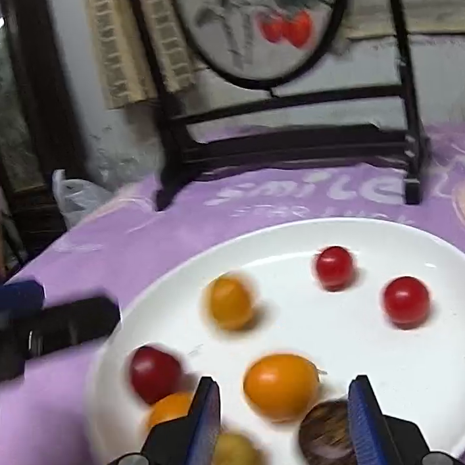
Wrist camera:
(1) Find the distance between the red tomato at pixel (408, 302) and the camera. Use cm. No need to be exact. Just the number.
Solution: 24
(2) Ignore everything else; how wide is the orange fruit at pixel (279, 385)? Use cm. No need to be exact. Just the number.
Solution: 4
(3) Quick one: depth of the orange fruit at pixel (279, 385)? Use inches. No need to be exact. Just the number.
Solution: 8
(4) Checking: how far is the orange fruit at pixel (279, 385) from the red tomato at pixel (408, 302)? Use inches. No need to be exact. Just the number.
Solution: 4
